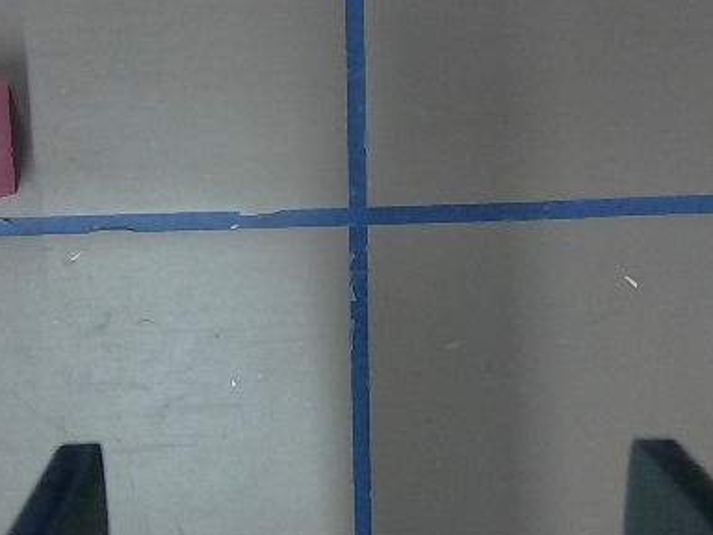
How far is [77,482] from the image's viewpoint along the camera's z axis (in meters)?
0.127

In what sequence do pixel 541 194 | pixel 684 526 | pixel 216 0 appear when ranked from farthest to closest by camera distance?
pixel 541 194, pixel 216 0, pixel 684 526

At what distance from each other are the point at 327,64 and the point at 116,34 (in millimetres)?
111

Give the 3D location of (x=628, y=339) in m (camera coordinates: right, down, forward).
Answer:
(0.149, 0.039, 0.489)

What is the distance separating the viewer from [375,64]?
0.452 meters

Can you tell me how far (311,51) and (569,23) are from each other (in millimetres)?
134

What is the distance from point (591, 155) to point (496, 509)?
0.207 meters

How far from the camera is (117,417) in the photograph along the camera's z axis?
48.3 centimetres

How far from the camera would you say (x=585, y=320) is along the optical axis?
1.594 feet

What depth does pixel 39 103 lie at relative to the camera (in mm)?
446

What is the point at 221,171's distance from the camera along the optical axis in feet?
1.505

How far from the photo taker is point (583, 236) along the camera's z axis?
476mm

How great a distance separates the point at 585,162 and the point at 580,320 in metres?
0.087

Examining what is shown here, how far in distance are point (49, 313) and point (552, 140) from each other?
28.7 cm

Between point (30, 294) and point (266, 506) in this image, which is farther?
point (266, 506)

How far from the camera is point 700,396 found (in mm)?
498

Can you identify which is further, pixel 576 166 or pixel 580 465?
pixel 580 465

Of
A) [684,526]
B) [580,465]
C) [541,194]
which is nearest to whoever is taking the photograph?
[684,526]

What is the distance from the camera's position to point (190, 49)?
445 millimetres

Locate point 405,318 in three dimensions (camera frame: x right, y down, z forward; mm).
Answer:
(27, 28, 481)

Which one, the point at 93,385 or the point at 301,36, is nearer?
the point at 301,36

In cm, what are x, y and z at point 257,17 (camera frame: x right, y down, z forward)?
(-5.1, -12.9, 44.4)

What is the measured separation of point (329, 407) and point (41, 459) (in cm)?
16.6
